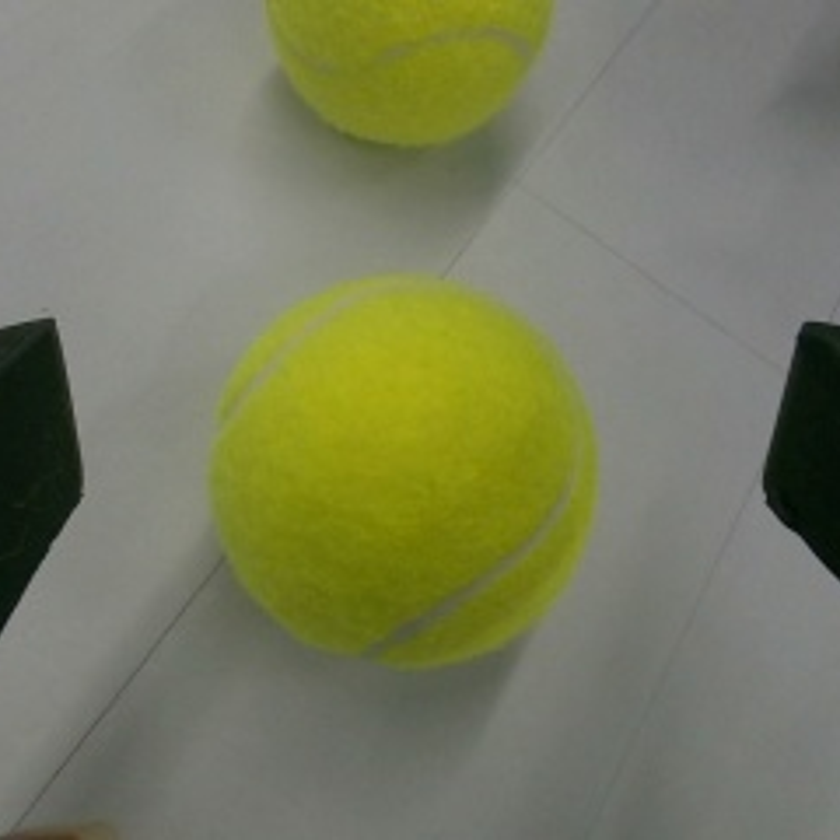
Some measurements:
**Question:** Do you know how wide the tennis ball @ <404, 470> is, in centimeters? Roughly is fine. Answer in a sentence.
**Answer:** In reality, the tennis ball @ <404, 470> is 6 centimeters wide.

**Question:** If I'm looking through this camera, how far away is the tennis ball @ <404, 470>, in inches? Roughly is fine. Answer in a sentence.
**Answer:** The tennis ball @ <404, 470> appears at a camera distance of 4 inches.

